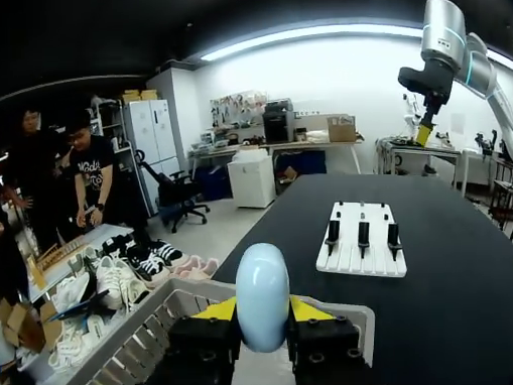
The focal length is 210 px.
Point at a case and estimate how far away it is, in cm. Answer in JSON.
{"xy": [262, 295], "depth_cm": 7.8}
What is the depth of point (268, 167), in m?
2.609
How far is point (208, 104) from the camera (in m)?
3.554
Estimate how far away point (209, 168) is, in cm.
350.2
